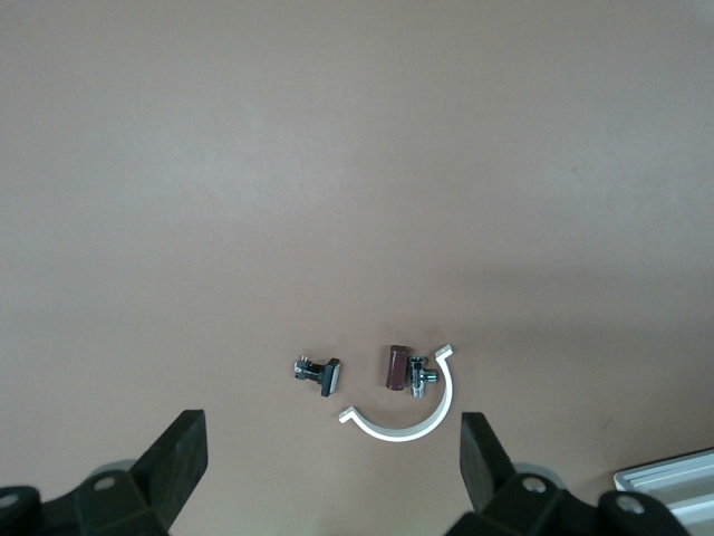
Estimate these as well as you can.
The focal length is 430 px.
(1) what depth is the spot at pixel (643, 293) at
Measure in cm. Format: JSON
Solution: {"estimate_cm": 62.0}
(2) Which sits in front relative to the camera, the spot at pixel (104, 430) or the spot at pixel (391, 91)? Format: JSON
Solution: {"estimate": "spot at pixel (391, 91)"}
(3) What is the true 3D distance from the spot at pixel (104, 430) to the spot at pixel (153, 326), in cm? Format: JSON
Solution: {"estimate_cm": 19.7}
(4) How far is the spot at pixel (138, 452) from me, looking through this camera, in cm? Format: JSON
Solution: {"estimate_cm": 69.1}
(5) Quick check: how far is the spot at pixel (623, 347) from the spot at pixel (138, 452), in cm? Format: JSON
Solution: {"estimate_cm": 76.8}
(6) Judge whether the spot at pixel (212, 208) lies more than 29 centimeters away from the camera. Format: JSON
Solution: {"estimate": true}
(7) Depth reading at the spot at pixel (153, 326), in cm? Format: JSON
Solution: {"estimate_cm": 66.0}
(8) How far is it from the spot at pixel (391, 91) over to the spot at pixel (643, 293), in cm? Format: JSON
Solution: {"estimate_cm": 46.2}
